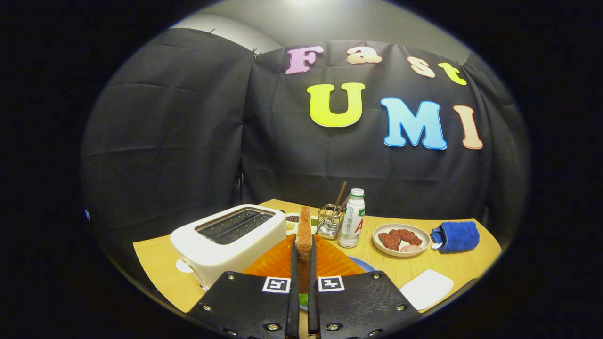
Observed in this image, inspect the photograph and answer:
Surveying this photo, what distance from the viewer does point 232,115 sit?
33.05 inches

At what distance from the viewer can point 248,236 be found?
21.0 centimetres

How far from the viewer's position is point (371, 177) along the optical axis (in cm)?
70.9

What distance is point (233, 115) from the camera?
0.843m

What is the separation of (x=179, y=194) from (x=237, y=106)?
711mm

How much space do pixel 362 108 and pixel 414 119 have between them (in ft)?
0.935

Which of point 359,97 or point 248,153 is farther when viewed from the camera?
point 248,153

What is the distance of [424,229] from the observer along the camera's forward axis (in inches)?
18.23

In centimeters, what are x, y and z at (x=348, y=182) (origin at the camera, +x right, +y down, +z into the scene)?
(20.9, 4.2, 74.9)

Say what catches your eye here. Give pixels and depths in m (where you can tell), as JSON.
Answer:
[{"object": "white toaster", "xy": [226, 240], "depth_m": 0.193}, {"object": "table", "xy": [391, 266], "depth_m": 0.300}, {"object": "wire holder", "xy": [329, 221]}, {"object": "white bottle", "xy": [352, 219], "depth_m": 0.400}, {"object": "folded blue cloth", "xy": [456, 236]}, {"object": "orange plate", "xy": [275, 263], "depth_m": 0.089}]

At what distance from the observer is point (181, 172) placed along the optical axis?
612 millimetres

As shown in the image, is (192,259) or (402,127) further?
(402,127)

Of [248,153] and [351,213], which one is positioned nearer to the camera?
[351,213]

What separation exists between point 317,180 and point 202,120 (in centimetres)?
75.5

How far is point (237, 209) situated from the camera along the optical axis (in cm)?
31.0

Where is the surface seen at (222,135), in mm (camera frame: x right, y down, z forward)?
(-508, -280, 810)

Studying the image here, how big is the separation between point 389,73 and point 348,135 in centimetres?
53.6

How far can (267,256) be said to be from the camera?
0.099 meters
